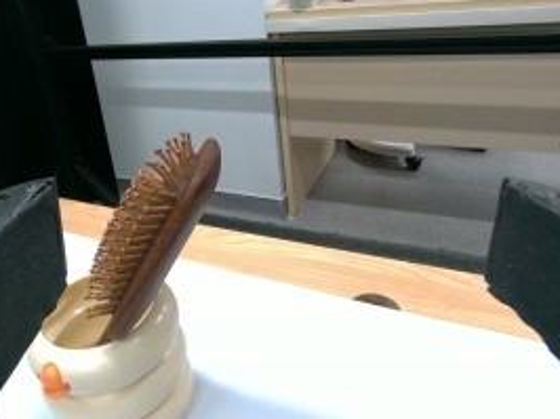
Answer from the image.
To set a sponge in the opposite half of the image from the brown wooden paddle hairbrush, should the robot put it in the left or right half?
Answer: Right.
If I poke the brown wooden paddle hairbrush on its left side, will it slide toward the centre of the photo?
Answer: Yes.
